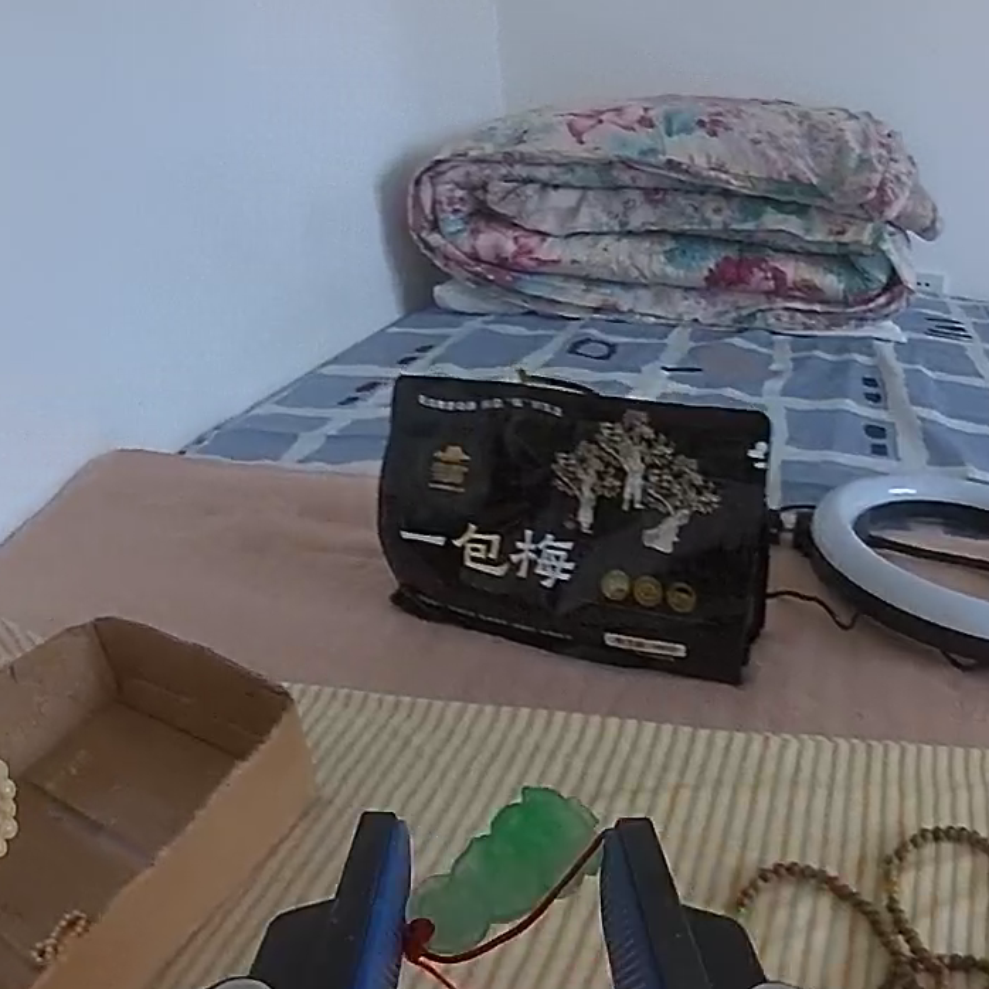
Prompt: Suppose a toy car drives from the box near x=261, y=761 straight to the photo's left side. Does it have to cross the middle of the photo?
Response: No

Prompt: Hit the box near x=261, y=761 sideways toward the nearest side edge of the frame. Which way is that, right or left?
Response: Left

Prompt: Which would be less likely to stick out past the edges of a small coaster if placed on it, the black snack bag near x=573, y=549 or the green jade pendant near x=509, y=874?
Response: The green jade pendant

